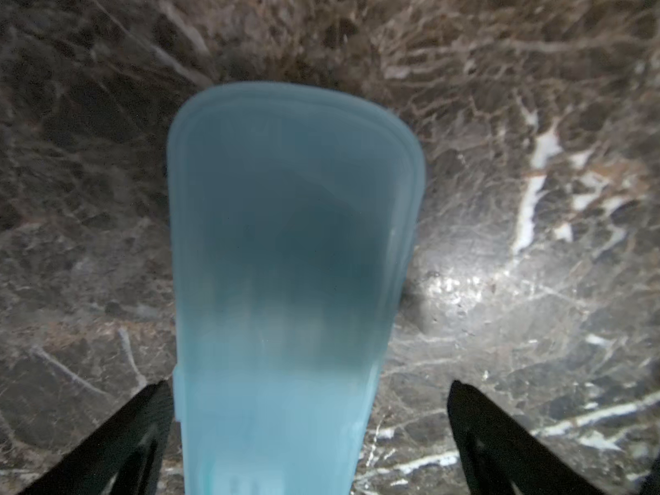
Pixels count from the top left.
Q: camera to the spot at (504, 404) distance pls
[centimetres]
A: The spot at (504, 404) sits about 12.8 cm away.
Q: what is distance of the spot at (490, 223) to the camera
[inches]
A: 3.9 in from the camera.
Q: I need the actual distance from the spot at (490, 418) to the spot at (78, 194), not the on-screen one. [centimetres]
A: That's roughly 15.1 cm.
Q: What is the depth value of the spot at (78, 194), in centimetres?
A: Approximately 9.5 cm.
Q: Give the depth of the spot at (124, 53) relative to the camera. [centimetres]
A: It's about 8.0 cm away.
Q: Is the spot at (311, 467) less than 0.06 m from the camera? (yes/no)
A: No
